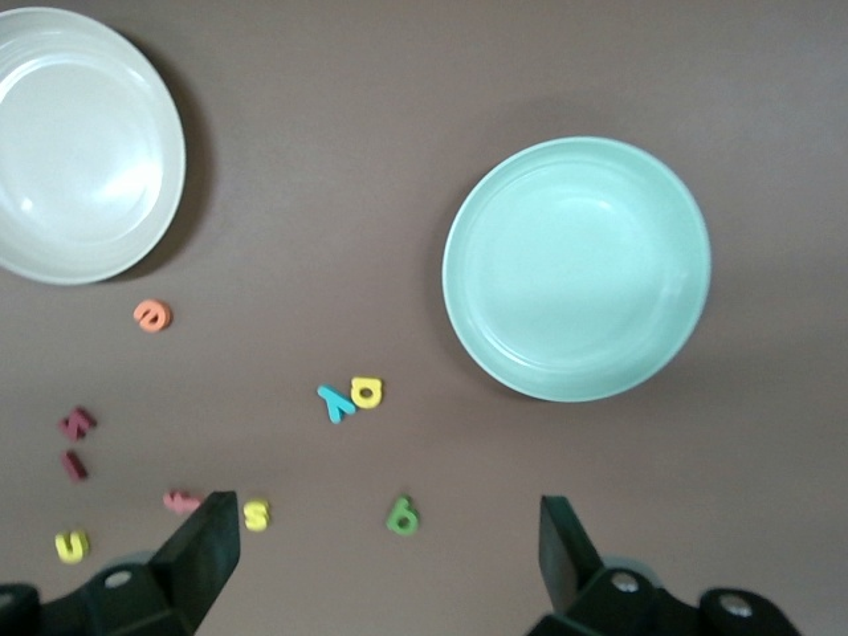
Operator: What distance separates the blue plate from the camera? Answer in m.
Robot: 0.404
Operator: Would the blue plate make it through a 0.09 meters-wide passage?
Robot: No
